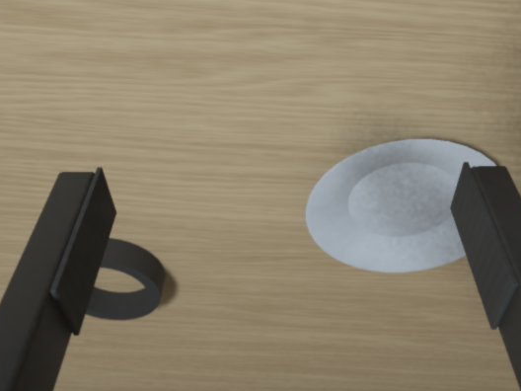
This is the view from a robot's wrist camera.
Question: Tell the distance of the fingers tips to the plate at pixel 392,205.
Answer: Approx. 12.1 inches

Question: Hey, is the roll of tape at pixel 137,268 within 10 inches of your fingertips right now? (Y/N)
Answer: N

Question: Along the gripper's forward direction, how far do the fingertips have left to the spot at pixel 196,99?
Answer: Approx. 7.9 inches

Question: Do you need to move left to be aligned with the spot at pixel 196,99? (Y/N)
Answer: Y

Question: Check: the spot at pixel 331,310 lies to the left of the end effector? (Y/N)
Answer: N

Question: Given the gripper's current pointing direction, how far ahead of the fingertips is the spot at pixel 331,310?
Answer: Approx. 7.9 inches

